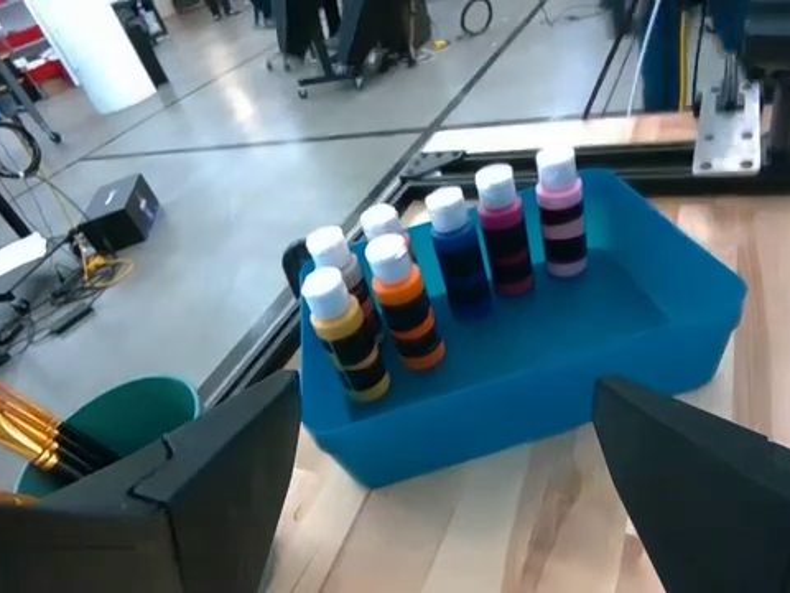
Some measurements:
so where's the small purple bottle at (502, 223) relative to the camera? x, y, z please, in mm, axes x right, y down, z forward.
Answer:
(75, -57, 388)
